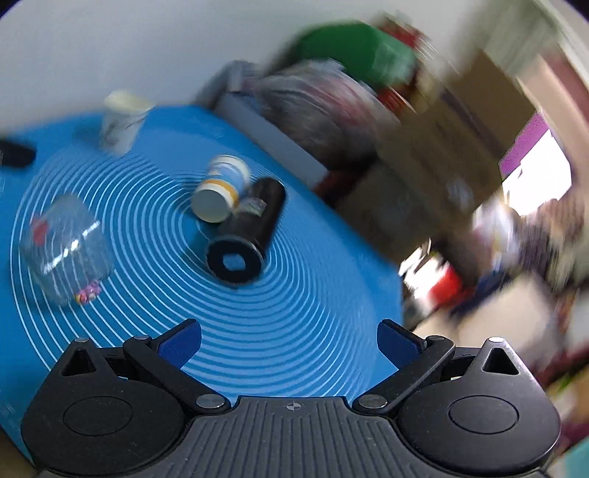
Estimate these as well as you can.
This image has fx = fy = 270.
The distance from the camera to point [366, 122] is 0.651 m.
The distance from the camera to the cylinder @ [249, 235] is 0.283 m.
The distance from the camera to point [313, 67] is 0.646 m.
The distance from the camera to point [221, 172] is 0.343 m.
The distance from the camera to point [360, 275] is 0.530 m.
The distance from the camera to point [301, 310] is 0.355 m.
